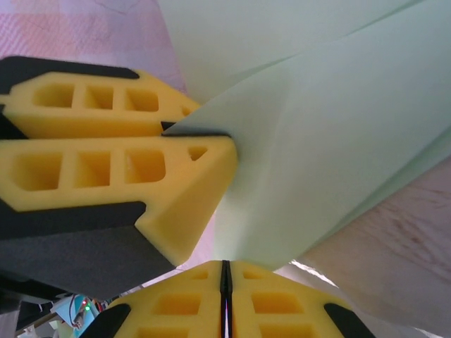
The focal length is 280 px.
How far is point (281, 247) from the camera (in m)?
0.091
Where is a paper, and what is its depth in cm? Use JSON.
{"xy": [325, 126], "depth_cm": 6.5}
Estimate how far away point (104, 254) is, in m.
0.065
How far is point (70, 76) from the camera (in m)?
0.081
